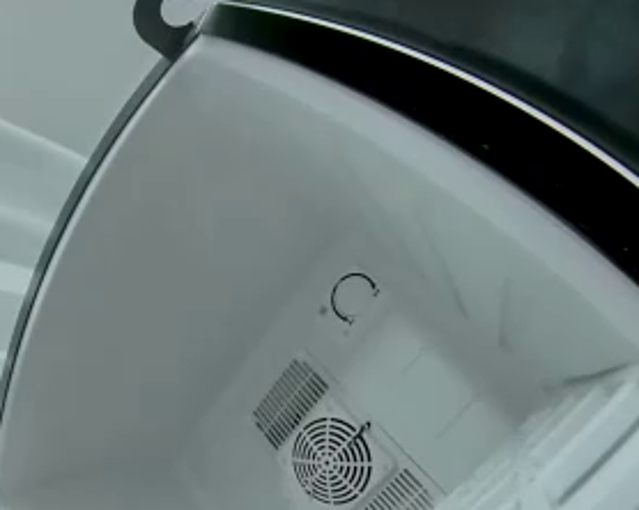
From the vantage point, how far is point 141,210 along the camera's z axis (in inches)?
8.00

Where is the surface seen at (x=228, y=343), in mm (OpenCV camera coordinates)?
(-84, 76, 311)

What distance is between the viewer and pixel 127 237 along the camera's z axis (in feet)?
0.674

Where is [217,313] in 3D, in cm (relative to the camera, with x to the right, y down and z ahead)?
(-8.4, 4.5, 28.4)

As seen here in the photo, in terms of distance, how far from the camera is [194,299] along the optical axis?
10.31 inches

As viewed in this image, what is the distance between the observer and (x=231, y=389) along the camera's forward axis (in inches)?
13.23

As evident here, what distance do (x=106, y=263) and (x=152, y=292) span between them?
4.1cm

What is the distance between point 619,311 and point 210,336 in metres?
0.289

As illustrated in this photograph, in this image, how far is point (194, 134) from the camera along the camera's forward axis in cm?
20.0

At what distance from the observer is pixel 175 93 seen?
0.593 feet

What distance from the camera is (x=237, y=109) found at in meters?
0.202

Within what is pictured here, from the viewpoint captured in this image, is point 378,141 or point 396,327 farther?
point 396,327

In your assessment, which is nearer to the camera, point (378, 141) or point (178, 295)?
point (378, 141)

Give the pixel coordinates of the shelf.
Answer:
[548, 497]

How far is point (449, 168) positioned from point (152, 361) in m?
0.262

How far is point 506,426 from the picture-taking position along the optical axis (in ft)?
0.693

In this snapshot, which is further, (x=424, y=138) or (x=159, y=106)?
(x=159, y=106)

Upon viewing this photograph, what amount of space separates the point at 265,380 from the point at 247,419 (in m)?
0.046
